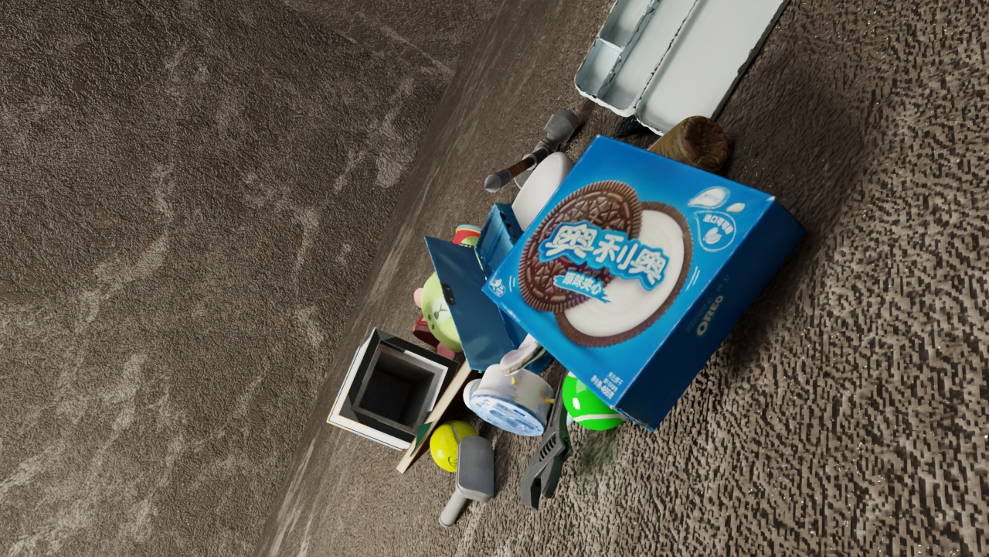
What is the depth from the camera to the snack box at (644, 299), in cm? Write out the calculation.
Edges: (754, 188), (596, 396)
True size parallel to the image plane ≈ 22.7 cm
Size in the image = √((754 - 596)² + (396 - 188)²) = 261 px
Focal length ≈ 710 px
Distance from the camera = focal length × true size / size in the image = 710 × 22.7 / 261 = 61.8 cm
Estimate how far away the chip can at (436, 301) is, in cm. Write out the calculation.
Edges: (465, 224), (444, 354)
True size parallel to the image plane ≈ 23.6 cm
Size in the image = √((465 - 444)² + (354 - 224)²) = 132 px
Distance from the camera = focal length × true size / size in the image = 710 × 23.6 / 132 = 126.9 cm
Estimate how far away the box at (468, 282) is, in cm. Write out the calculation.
Edges: (430, 236), (481, 372)
True size parallel to the image plane ≈ 18.2 cm
Size in the image = √((481 - 430)² + (372 - 236)²) = 145 px
Distance from the camera = focal length × true size / size in the image = 710 × 18.2 / 145 = 89.1 cm
